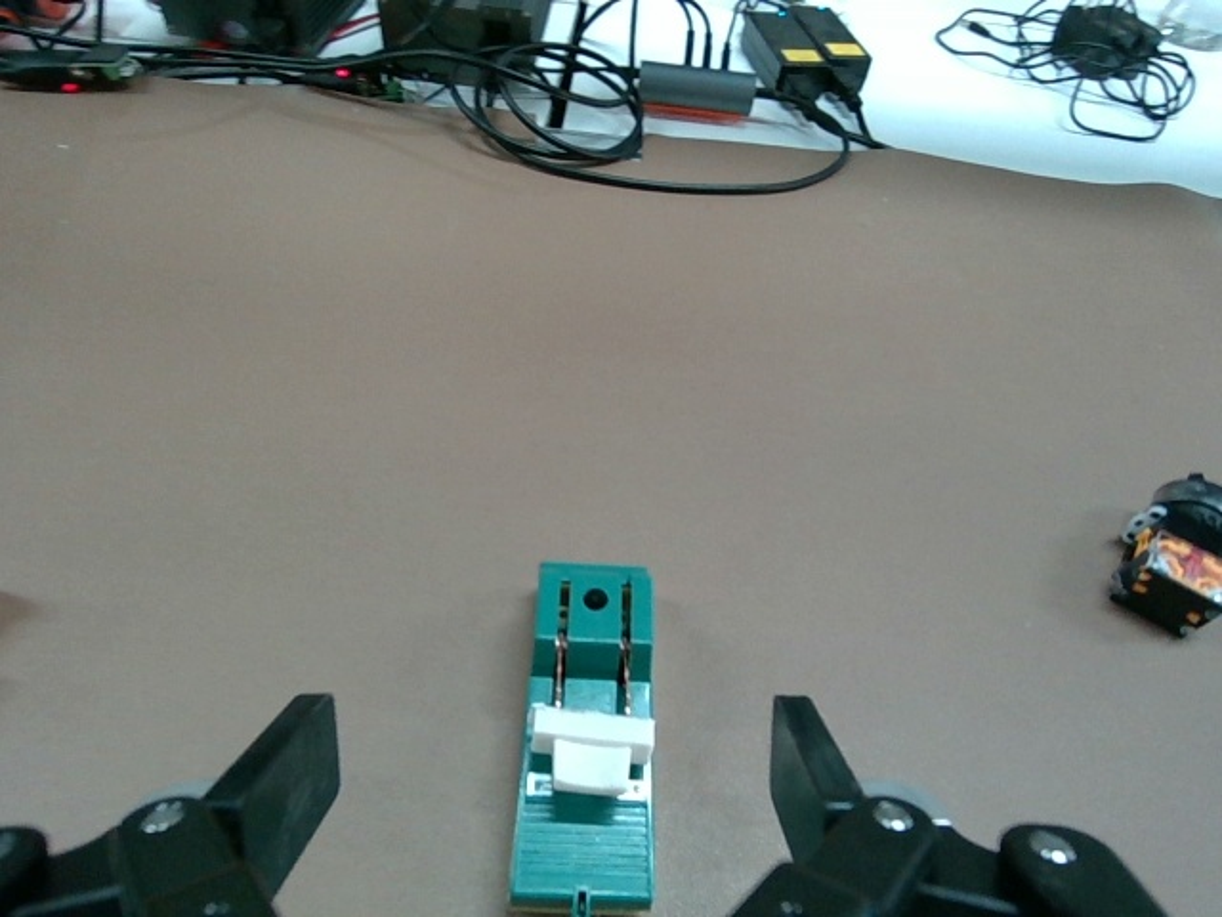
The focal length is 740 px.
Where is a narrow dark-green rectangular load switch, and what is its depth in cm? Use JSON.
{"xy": [587, 755], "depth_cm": 22.0}
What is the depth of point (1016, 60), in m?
0.74
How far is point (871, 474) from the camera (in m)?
0.36
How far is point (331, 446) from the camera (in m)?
0.35
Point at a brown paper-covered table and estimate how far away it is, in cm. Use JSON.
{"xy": [575, 383], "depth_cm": 38.7}
